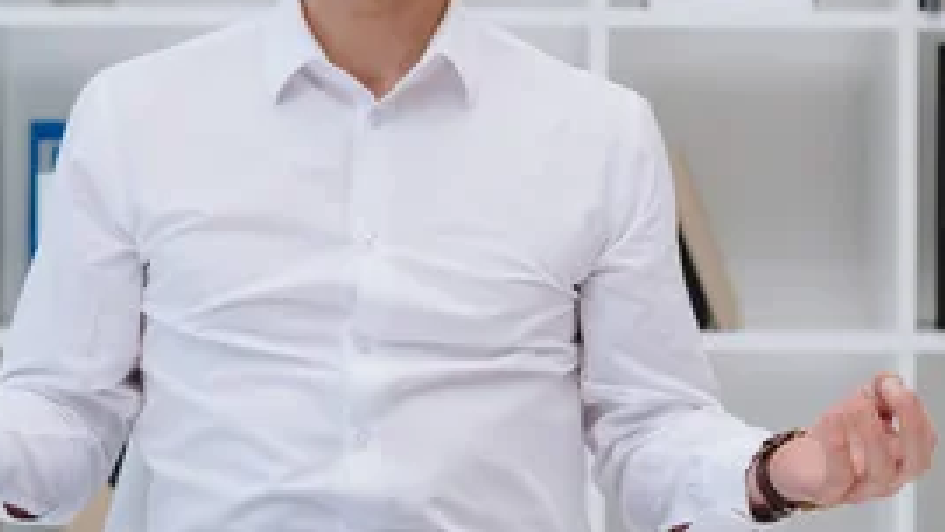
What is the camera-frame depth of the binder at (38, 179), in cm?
346.7
